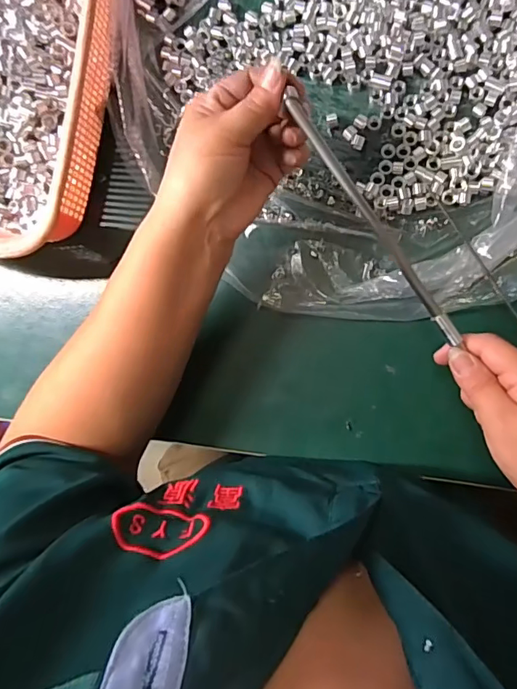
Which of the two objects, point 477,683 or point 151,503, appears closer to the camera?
point 477,683

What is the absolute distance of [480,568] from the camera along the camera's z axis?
0.815 feet

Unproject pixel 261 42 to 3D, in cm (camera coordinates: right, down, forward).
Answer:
(0.5, -26.5, 39.3)

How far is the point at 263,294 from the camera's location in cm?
40.5

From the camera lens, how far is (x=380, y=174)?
1.237 ft

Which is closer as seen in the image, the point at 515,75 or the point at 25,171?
the point at 515,75

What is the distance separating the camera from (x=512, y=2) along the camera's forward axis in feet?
1.096

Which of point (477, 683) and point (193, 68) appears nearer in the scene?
point (477, 683)

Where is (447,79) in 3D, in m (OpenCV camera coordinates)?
(0.157, -0.222, 0.357)

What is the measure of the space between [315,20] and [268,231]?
0.613 feet

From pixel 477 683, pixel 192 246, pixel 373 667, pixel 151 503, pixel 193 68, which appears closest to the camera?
pixel 477 683

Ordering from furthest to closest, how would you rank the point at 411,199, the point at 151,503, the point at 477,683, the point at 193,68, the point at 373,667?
the point at 193,68 → the point at 411,199 → the point at 151,503 → the point at 373,667 → the point at 477,683

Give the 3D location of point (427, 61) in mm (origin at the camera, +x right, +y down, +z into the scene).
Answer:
(142, -237, 359)

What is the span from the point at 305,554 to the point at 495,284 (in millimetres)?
261

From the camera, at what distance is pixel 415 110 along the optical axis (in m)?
0.364

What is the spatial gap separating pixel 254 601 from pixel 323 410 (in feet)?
0.722

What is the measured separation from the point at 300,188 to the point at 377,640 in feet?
1.030

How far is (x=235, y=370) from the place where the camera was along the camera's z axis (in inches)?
16.67

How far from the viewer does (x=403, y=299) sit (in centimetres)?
36.8

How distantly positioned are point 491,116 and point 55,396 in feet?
1.281

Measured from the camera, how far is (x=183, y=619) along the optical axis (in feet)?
0.617

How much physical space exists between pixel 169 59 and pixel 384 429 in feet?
1.211

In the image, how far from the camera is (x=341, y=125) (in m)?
0.388
